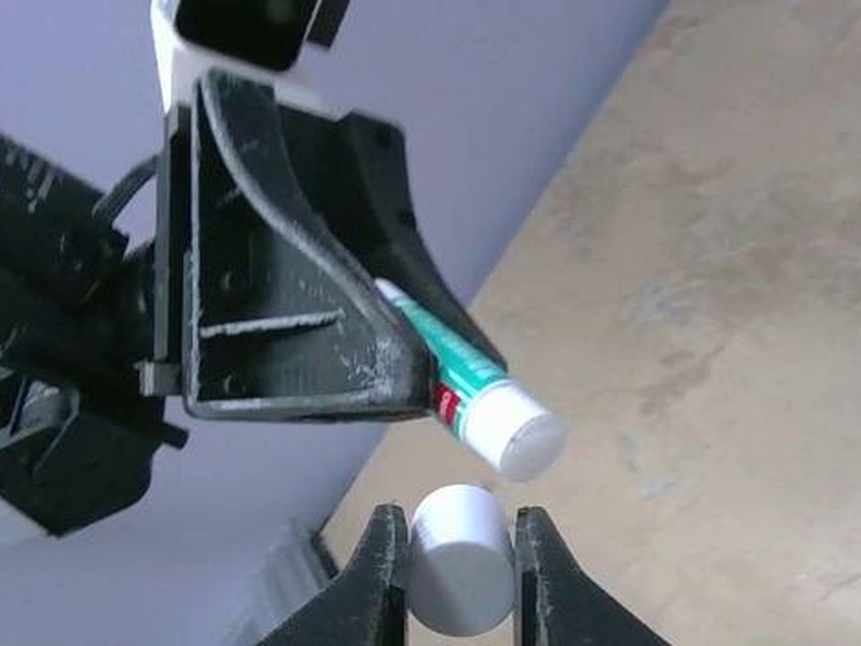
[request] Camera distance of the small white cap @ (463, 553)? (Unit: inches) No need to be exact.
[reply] 5 in
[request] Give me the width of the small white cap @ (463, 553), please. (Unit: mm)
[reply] 17 mm
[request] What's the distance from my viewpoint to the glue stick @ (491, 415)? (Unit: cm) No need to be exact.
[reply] 17 cm
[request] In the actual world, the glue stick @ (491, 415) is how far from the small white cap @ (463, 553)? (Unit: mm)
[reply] 46 mm
